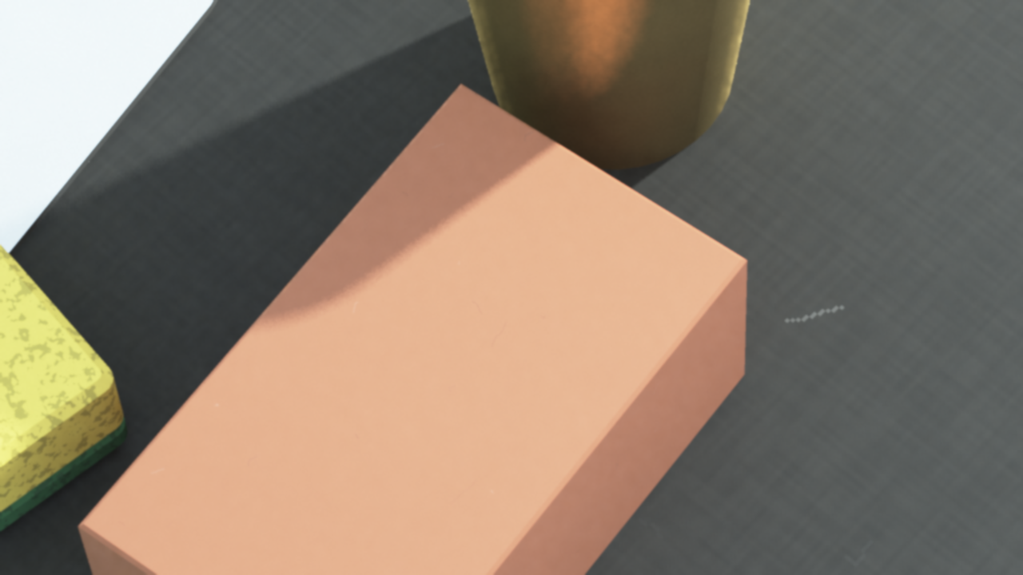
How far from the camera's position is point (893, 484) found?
0.790m

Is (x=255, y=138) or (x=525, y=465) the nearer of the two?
(x=525, y=465)

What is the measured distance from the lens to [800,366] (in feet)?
2.635

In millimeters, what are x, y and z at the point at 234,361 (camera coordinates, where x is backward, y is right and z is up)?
(-755, -51, -14)

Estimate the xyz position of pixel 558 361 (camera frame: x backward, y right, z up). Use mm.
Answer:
(-752, 9, -14)

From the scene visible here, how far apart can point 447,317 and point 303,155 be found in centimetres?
8.6

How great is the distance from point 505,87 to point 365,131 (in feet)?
0.115

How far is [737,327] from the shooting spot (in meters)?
0.780

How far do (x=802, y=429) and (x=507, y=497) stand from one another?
82 mm

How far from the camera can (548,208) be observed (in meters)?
0.768

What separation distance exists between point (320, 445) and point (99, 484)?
69mm

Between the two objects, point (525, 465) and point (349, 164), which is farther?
point (349, 164)

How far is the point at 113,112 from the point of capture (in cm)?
83.5

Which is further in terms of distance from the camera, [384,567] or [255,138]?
[255,138]

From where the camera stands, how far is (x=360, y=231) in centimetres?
76.7

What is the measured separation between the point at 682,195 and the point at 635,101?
0.033m

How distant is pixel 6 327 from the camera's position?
0.782 metres

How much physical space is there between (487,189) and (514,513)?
0.224 feet

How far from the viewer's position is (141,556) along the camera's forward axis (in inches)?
28.98

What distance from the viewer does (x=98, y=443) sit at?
792 mm

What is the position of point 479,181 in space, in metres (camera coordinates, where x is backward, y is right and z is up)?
(-0.771, -0.006, 0.020)
